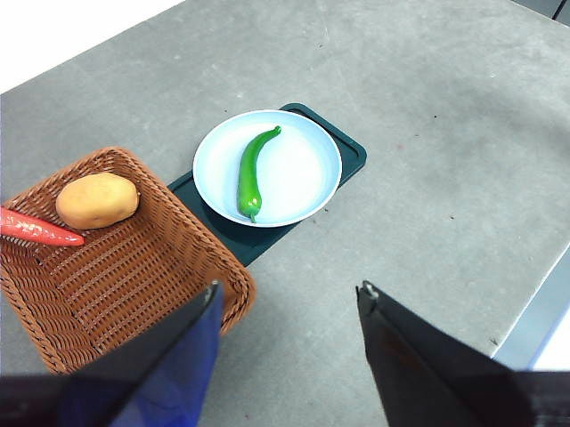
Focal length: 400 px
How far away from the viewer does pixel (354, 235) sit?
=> 0.525 metres
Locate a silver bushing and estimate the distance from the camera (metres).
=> no silver bushing visible
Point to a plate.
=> (303, 178)
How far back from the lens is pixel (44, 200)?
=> 0.489 metres
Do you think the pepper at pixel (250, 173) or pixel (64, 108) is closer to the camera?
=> the pepper at pixel (250, 173)
